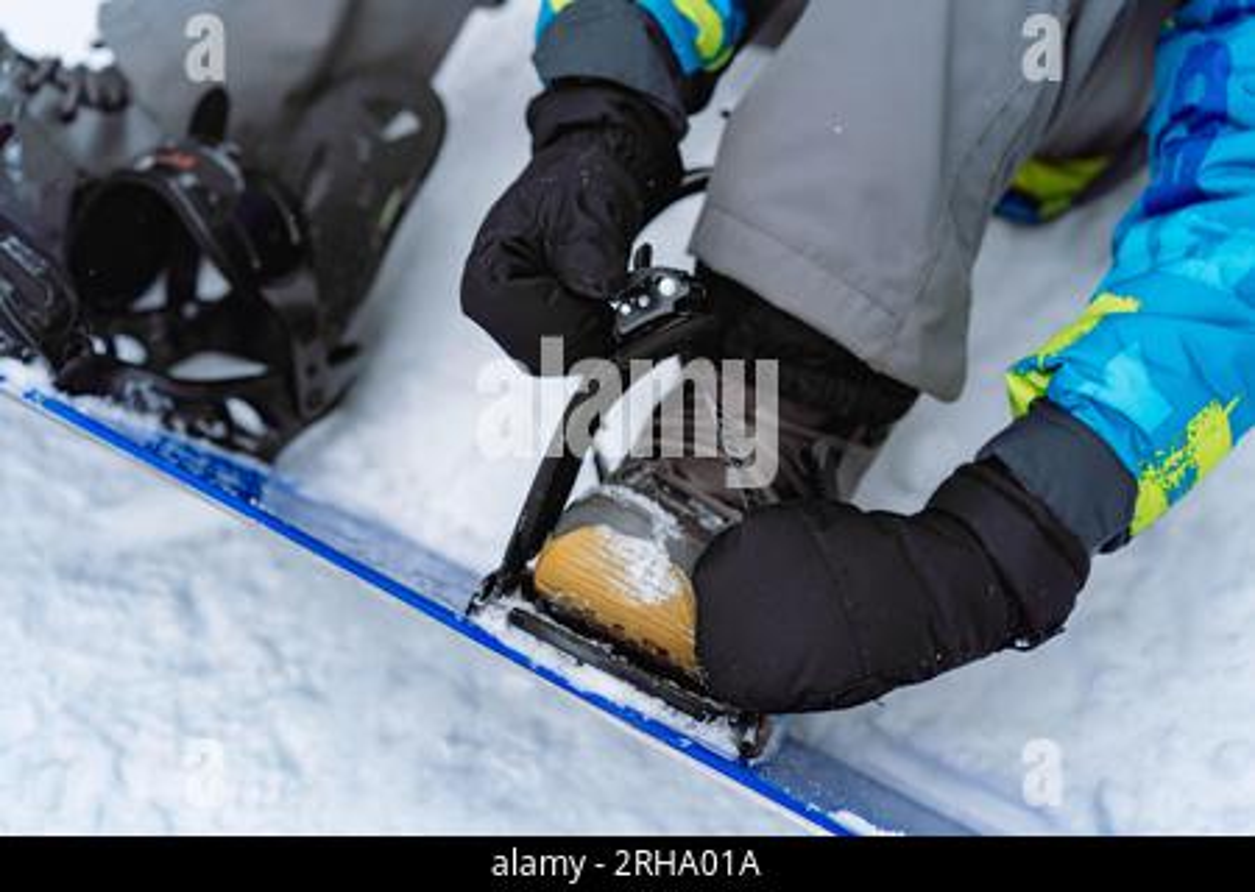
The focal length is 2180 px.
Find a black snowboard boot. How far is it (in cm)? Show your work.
Location: (715, 475)
Edges: (575, 617), (840, 347)
Span in pixels = sqrt((840 - 575)^2 + (617 - 347)^2) = 378 px
Actual span: about 22.6 cm
Distance from the camera = focal length * actual span / span in pixels = 2180 * 22.6 / 378 = 130.3 cm
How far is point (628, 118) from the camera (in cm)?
131.4
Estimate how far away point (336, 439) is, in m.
1.607
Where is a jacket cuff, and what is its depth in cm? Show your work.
Location: (1069, 475)
Edges: (1016, 422), (1128, 542)
Span in pixels = sqrt((1128 - 1016)^2 + (542 - 422)^2) = 164 px
Actual span: about 9.0 cm
Distance from the camera = focal length * actual span / span in pixels = 2180 * 9.0 / 164 = 119.6 cm
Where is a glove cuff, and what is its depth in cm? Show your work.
Location: (1019, 544)
Edges: (966, 466), (1066, 620)
Span in pixels = sqrt((1066 - 966)^2 + (620 - 466)^2) = 184 px
Actual span: about 10.0 cm
Distance from the camera = focal length * actual span / span in pixels = 2180 * 10.0 / 184 = 118.5 cm
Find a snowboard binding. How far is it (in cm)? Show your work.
Location: (511, 589)
Edges: (606, 673), (695, 177)
Span in pixels = sqrt((695 - 606)^2 + (673 - 177)^2) = 504 px
Actual span: about 29.0 cm
Distance from the camera = focal length * actual span / span in pixels = 2180 * 29.0 / 504 = 125.4 cm
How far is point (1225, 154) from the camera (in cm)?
124.9
